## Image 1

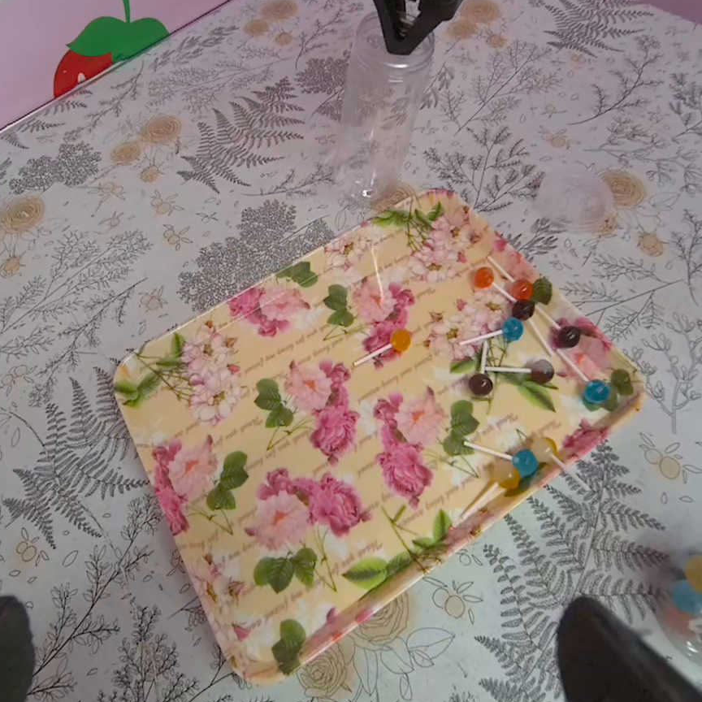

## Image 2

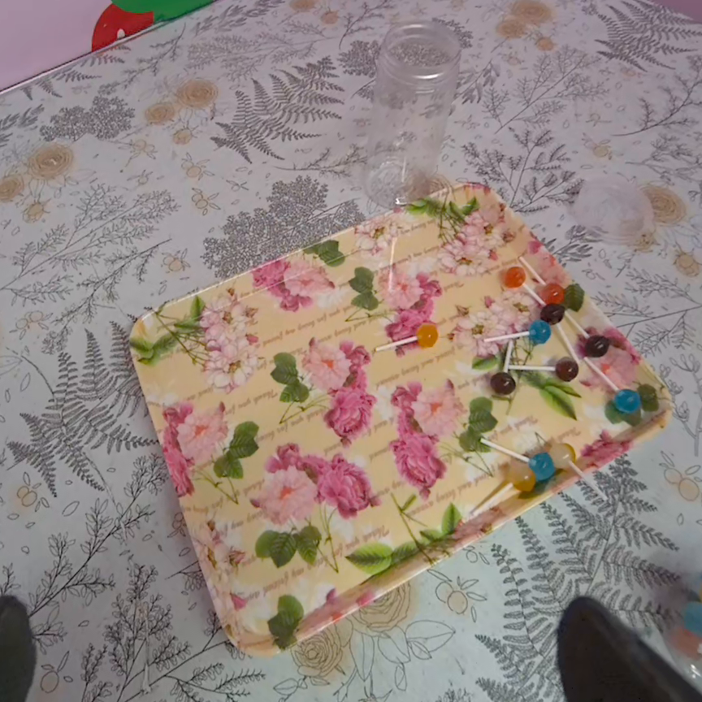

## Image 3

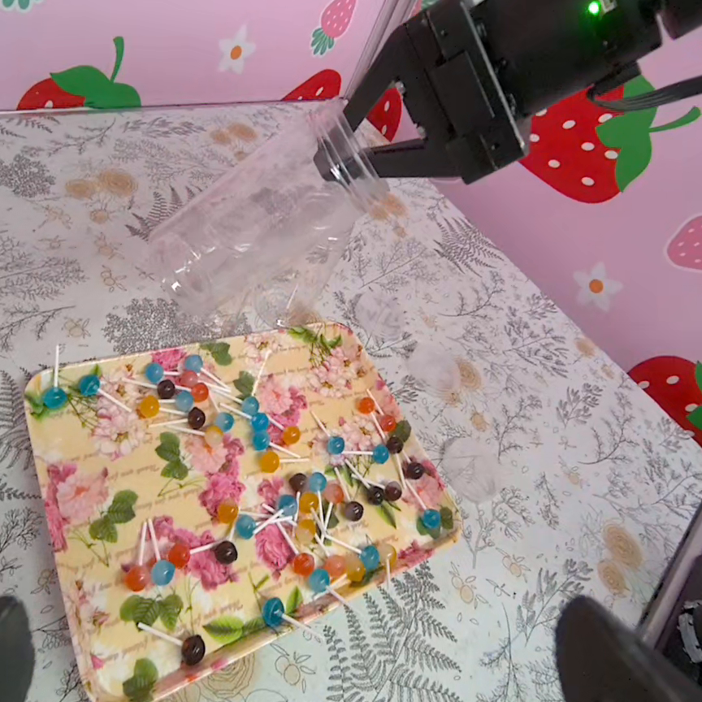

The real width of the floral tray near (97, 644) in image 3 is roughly 0.292 meters.
